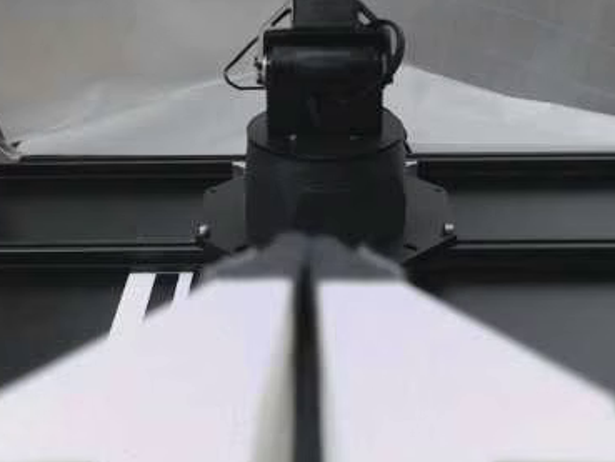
Compute the depth of pixel 152,179 in camera coordinates. Answer in meters.
roughly 0.897m
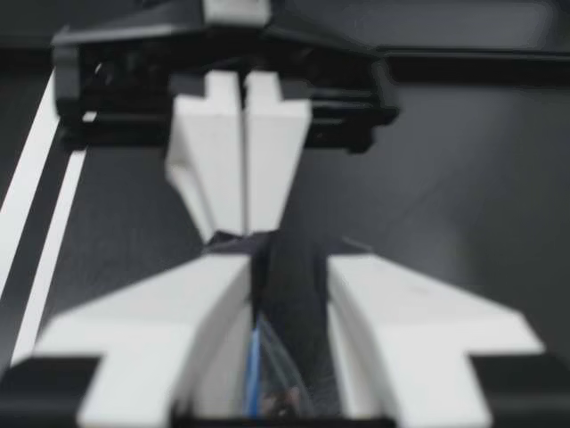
Compute the depth of pixel 485,246 in camera coordinates. Answer in meters.
roughly 0.405m
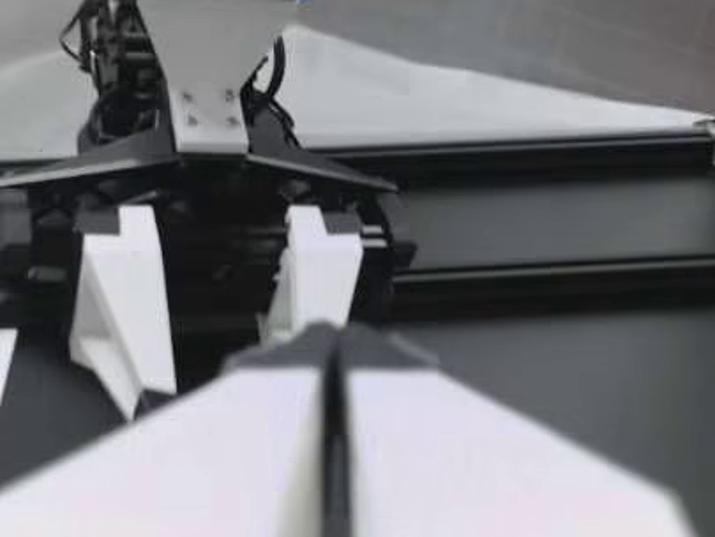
Compute the depth of pixel 696,354 in camera coordinates. Answer in meters.
roughly 0.622m
